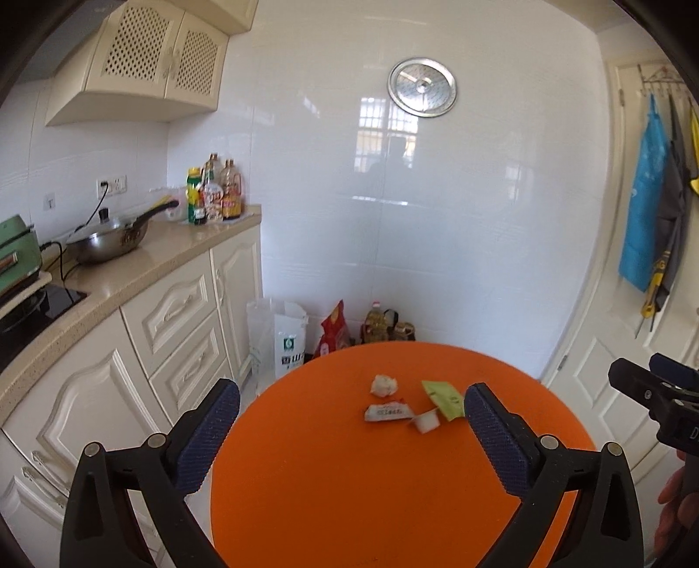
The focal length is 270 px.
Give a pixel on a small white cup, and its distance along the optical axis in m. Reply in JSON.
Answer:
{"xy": [426, 421], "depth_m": 0.387}

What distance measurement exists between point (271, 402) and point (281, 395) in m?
0.025

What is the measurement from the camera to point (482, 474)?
0.295m

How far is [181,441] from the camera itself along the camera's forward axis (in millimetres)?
62

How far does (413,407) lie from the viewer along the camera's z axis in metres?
0.431

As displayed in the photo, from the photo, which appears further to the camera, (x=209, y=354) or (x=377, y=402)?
(x=209, y=354)

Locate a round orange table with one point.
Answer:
(349, 489)

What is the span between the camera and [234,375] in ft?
3.436

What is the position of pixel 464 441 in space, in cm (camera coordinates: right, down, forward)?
(19.1, 24.6, 35.7)

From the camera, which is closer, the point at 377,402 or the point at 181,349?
the point at 377,402

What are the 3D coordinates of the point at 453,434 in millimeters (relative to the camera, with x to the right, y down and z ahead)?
(174, 239, 371)

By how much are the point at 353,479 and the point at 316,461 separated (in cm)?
5.9

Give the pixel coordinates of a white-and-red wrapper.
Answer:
(388,412)

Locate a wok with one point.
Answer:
[107, 238]

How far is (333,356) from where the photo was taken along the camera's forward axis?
55.3cm

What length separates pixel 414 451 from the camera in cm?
34.6

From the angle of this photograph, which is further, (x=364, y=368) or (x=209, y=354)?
(x=209, y=354)

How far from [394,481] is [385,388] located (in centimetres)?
17.8

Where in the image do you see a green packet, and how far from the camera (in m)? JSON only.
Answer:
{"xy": [445, 398], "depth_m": 0.447}

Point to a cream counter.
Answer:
(174,249)

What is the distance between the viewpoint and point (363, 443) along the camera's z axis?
1.179 feet

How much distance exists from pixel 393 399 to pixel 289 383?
0.191 metres

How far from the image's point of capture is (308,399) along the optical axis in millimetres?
436
